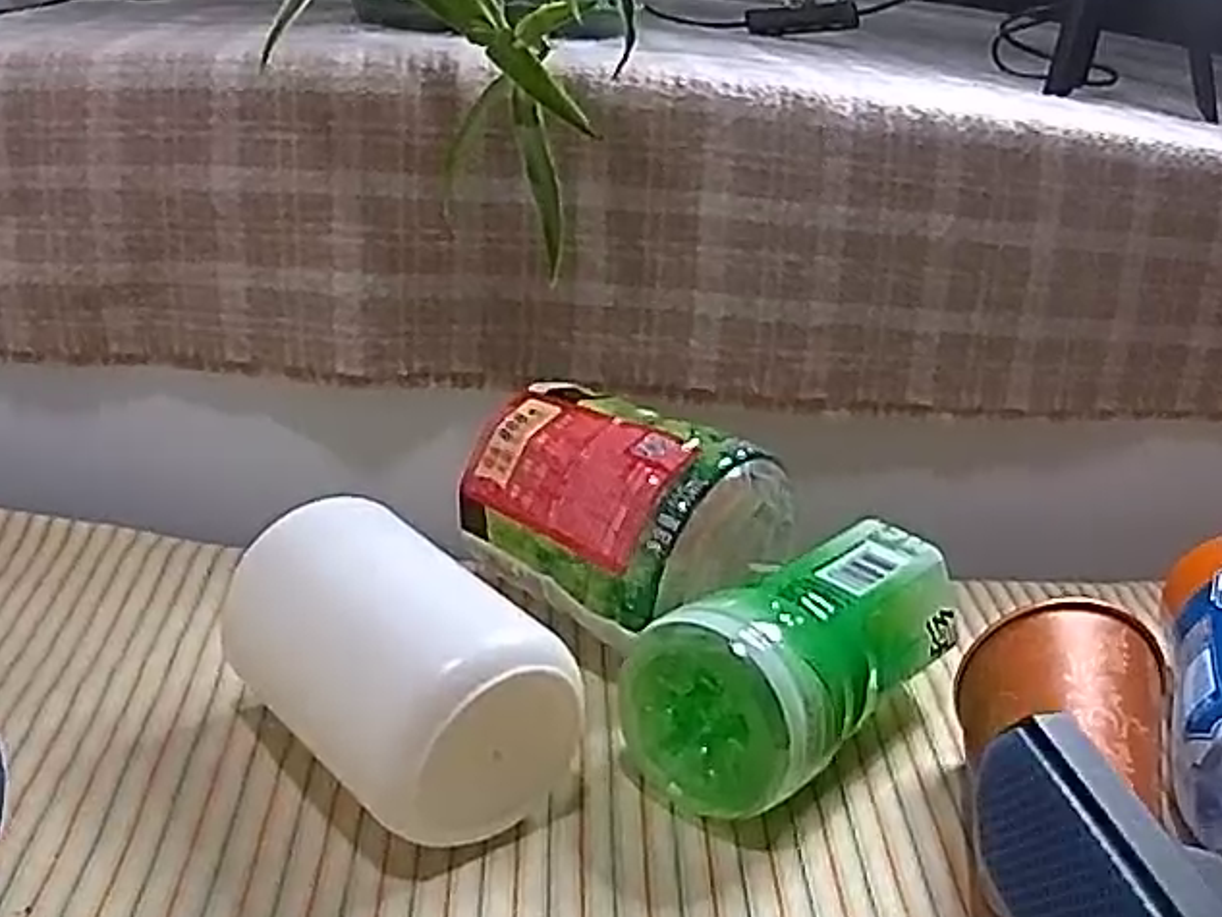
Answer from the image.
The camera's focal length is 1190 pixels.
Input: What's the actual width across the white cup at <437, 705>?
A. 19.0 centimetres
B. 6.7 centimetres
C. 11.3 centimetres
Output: B
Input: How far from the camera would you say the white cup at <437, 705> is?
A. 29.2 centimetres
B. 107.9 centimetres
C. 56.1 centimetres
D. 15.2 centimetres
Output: A
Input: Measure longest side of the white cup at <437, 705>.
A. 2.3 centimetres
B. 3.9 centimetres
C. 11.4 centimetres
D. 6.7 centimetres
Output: C
